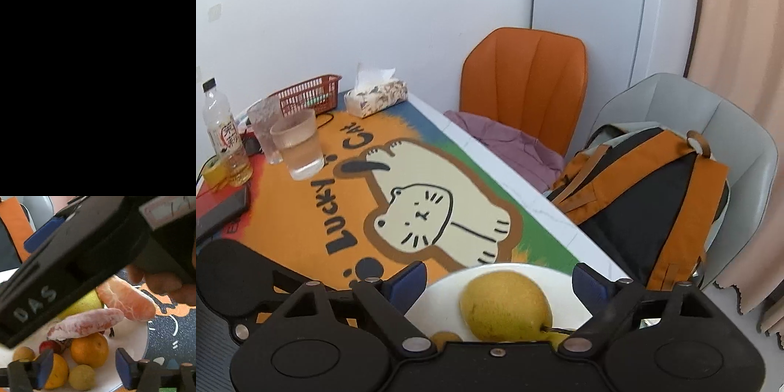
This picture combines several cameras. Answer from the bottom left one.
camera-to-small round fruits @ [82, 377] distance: 18.2 centimeters
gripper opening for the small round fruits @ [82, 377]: 2.7 centimeters
